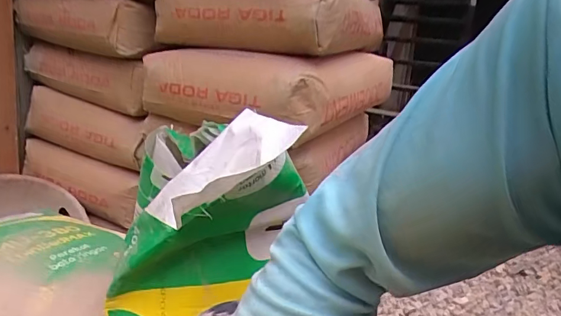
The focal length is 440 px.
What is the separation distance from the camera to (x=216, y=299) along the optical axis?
1.628 ft

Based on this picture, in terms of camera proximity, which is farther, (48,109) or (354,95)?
(48,109)

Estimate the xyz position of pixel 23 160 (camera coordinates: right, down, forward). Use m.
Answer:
(-0.684, 0.006, 1.182)

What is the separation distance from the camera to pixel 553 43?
0.202 metres

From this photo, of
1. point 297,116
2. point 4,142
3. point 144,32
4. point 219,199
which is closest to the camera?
point 219,199

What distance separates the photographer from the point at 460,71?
252 millimetres

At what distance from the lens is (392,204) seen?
26.7 centimetres

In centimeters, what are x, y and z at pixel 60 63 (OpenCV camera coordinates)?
(-55.6, -23.8, 112.1)

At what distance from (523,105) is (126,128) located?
3.177 ft

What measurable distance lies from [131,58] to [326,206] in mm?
915

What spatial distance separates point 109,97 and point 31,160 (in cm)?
32.5

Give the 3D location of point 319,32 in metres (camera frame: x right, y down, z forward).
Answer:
(0.074, -0.236, 0.838)

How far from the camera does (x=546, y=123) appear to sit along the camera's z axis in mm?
211

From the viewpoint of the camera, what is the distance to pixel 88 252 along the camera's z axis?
2.336 feet

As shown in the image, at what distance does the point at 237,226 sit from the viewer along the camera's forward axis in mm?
470

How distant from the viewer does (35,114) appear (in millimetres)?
1178

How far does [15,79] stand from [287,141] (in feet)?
3.332

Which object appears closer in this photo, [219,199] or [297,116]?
[219,199]

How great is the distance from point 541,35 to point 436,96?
6.5 centimetres

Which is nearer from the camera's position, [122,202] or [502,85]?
[502,85]

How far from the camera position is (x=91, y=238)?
75.8cm

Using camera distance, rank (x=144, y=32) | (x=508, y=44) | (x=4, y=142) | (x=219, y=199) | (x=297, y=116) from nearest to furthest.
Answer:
(x=508, y=44) → (x=219, y=199) → (x=297, y=116) → (x=144, y=32) → (x=4, y=142)

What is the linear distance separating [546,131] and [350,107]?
2.608 ft
